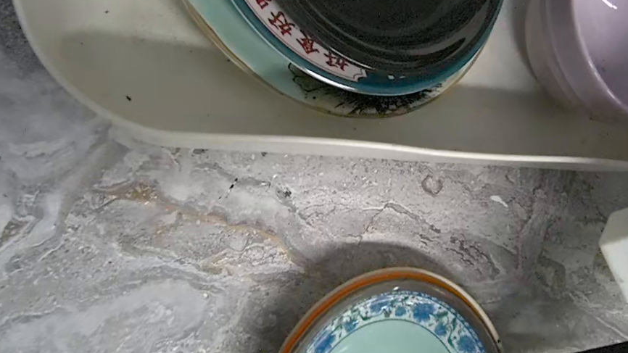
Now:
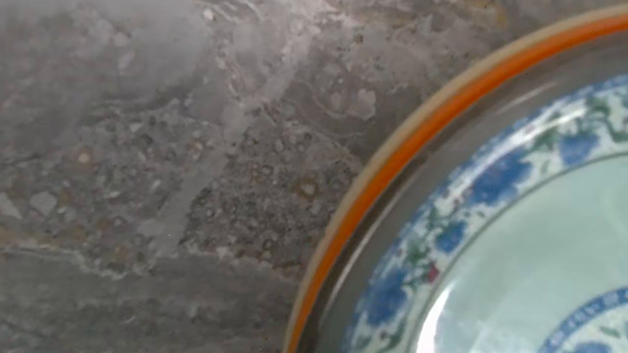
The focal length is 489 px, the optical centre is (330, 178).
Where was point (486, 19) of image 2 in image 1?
[316, 277]
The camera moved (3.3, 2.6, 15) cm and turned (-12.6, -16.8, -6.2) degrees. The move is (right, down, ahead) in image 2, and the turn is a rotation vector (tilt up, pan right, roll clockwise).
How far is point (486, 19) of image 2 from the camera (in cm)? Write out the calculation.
Match in image 1: (316, 277)
Lens distortion: small, but non-square pixels can throw off triangulation
Estimated depth ≈ 10.4 cm
